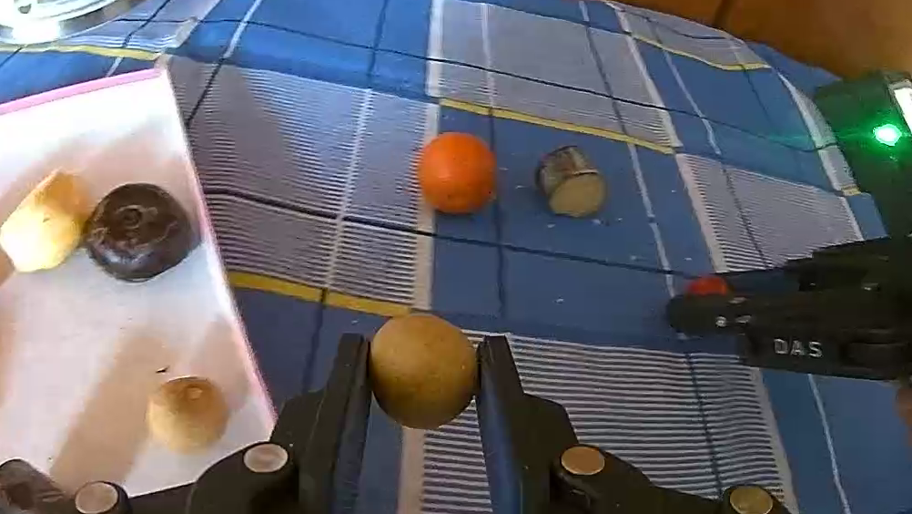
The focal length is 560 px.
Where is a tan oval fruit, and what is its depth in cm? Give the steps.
Pixel: (421, 360)
Edges: (423, 313), (423, 428)
Span in pixels = 428 − 313 = 115 px
Real span ≈ 2.4 cm
Depth = focal length × real span / span in pixels = 560 × 2.4 / 115 = 11.7 cm
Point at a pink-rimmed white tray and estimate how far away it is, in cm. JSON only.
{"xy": [47, 373], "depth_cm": 17.7}
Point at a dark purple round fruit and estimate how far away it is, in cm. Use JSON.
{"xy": [138, 229], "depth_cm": 20.5}
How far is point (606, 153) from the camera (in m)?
0.343
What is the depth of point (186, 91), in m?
0.309
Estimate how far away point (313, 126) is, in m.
0.309
